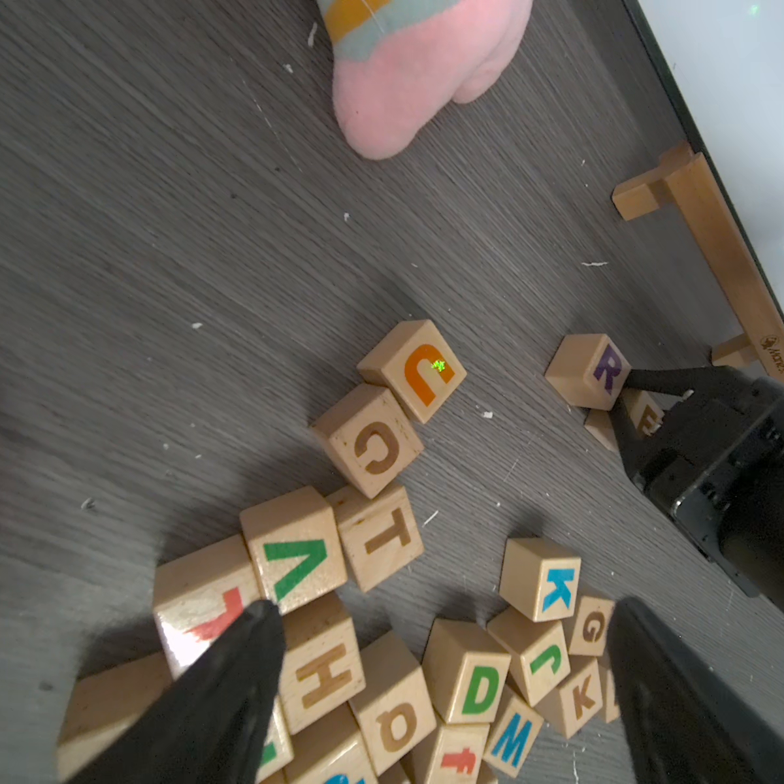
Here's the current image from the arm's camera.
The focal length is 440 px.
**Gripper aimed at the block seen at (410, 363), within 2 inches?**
yes

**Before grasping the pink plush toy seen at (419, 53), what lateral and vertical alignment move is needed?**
0.2 inches to the left and 4.4 inches up in the end effector's frame.

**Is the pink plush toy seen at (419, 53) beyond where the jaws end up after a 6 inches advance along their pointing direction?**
no

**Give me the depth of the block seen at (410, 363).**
About 6.8 inches.

